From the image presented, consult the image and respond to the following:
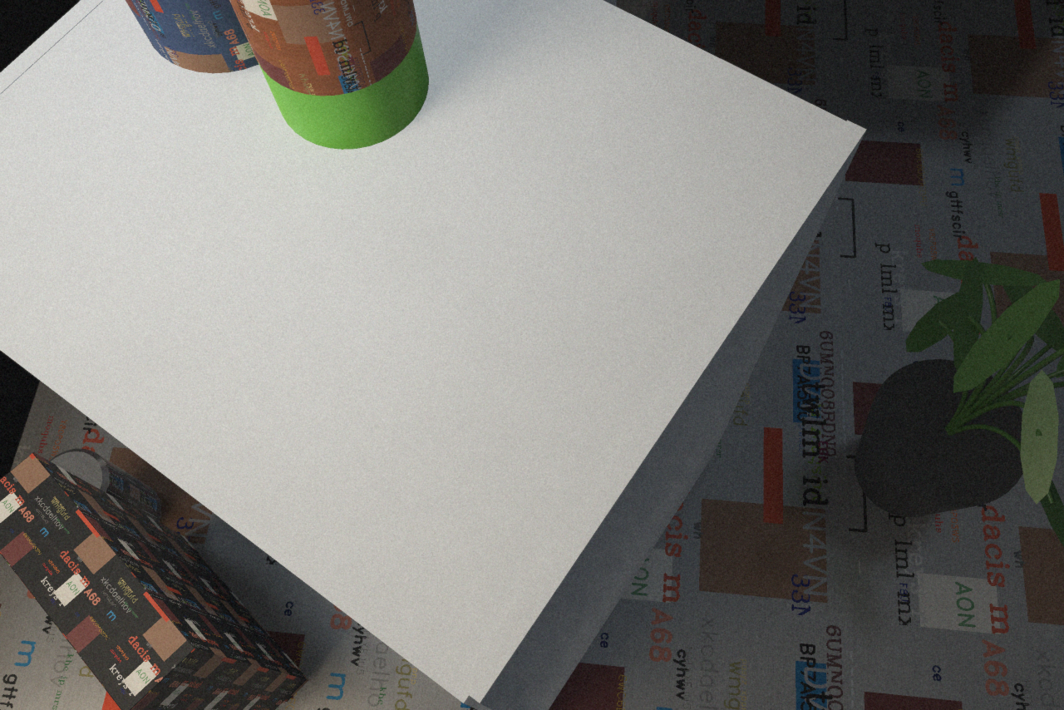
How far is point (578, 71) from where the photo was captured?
46.3 centimetres

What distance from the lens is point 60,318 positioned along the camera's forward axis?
42.0 cm

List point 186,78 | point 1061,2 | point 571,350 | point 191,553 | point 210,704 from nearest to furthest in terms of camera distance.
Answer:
point 571,350 < point 186,78 < point 210,704 < point 191,553 < point 1061,2

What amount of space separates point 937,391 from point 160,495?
748mm

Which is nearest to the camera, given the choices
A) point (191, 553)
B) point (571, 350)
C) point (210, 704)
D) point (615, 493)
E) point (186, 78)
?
point (615, 493)

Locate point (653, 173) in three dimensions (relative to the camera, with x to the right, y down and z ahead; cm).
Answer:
(5.7, -8.5, 43.8)

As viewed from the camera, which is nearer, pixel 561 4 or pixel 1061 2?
pixel 561 4

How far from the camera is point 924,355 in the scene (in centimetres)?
96.3

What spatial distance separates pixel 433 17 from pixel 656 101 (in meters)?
0.125

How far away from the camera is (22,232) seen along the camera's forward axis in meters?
0.439

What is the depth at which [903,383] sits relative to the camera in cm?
82.3

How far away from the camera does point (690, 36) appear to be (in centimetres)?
113.8

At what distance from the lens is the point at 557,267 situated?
16.53 inches

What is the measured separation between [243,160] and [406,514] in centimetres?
19.5

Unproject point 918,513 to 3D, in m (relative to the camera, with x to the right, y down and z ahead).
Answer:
(0.355, 0.146, 0.857)

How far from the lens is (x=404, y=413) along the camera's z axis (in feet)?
1.297

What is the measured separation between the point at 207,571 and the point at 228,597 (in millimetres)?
36

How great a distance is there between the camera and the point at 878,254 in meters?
1.011

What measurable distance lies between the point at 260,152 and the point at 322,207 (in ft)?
0.151

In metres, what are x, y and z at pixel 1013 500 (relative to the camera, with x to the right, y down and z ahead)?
(0.466, 0.140, 0.900)

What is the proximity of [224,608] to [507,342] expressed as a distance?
0.512 m

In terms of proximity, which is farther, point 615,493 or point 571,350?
point 571,350
